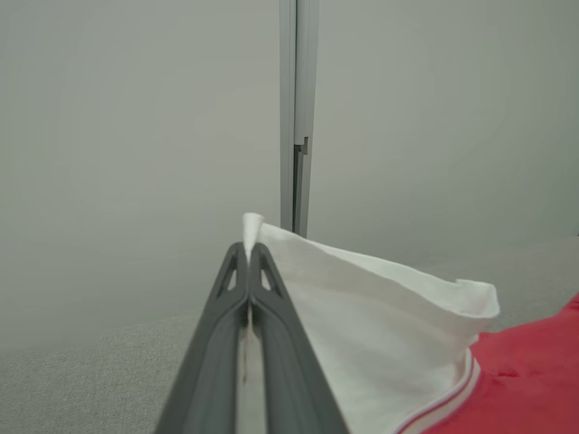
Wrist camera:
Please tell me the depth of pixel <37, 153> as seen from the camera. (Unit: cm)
44.8
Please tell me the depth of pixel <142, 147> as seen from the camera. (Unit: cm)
50.5
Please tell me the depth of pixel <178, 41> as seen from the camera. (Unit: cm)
46.9
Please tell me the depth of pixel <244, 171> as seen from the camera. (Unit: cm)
58.7
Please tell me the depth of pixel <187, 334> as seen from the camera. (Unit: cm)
29.2
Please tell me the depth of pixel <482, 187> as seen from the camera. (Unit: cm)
80.3
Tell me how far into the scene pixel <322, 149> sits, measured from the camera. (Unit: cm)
62.8
